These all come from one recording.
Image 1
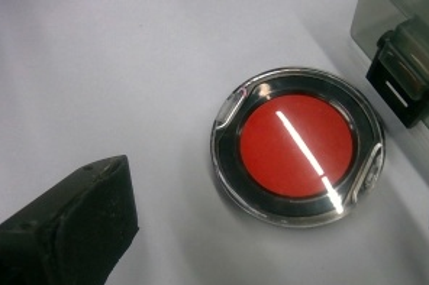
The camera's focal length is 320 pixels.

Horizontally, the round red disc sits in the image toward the right.
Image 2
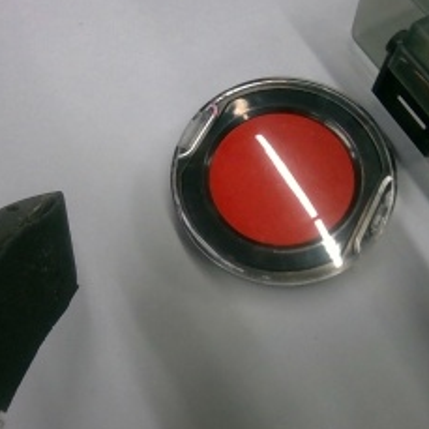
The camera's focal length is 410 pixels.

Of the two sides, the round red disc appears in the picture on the right.
